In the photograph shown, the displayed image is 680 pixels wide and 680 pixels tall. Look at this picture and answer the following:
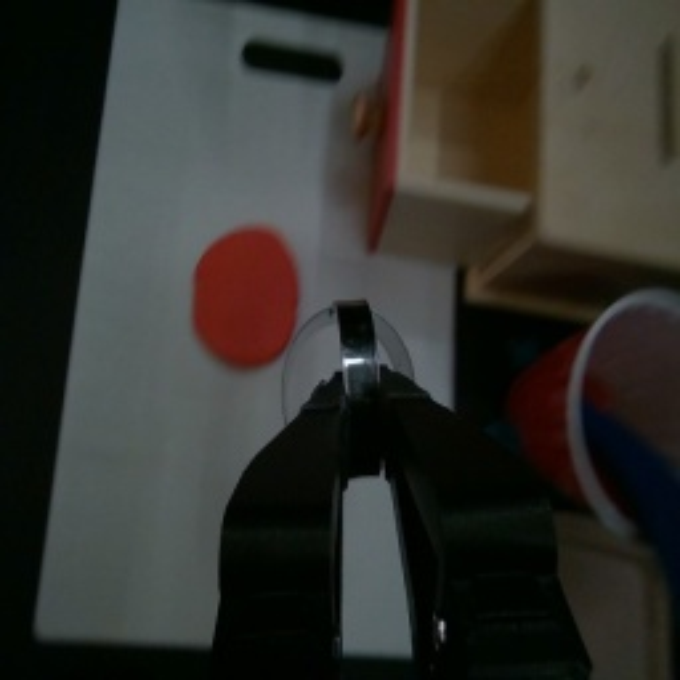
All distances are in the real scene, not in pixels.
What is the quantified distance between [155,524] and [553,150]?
0.29 metres

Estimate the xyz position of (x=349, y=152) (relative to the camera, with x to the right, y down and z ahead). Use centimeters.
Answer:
(0.9, -10.7, 31.7)

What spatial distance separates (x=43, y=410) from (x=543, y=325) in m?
0.35

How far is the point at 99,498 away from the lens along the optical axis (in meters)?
0.26

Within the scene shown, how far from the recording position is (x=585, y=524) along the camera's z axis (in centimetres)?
29.5

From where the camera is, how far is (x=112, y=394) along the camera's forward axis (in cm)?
27.3

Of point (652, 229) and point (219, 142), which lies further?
point (219, 142)

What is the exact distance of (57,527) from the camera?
259mm

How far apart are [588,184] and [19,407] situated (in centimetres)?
36.1

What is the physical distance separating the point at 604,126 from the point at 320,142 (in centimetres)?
18.5

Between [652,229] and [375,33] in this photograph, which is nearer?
[652,229]

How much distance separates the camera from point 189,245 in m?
0.29

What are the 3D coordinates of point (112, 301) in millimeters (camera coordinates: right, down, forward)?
(-153, -20, 281)

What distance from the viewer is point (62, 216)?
0.944 ft

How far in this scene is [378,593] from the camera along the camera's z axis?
0.920ft

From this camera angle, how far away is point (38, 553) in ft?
0.84

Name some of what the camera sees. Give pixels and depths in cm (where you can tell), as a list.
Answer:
- round metal cutter [330, 341]
- dough [245, 288]: 28.8 cm
